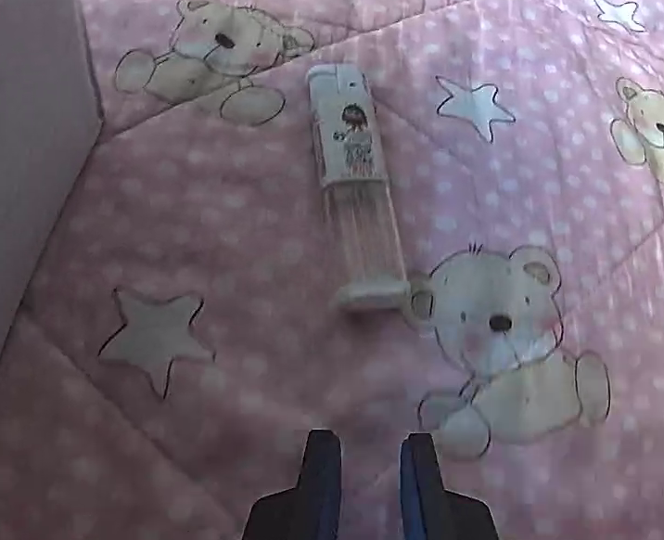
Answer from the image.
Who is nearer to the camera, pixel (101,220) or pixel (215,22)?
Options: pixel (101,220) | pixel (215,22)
pixel (101,220)
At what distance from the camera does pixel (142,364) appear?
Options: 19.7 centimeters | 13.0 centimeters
13.0 centimeters
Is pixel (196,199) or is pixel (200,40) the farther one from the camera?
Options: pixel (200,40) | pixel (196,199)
pixel (200,40)
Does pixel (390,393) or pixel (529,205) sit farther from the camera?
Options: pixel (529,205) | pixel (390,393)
pixel (529,205)
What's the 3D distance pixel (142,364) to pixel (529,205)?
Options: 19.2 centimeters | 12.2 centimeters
12.2 centimeters
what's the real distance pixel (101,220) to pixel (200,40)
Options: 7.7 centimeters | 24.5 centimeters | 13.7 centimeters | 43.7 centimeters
7.7 centimeters
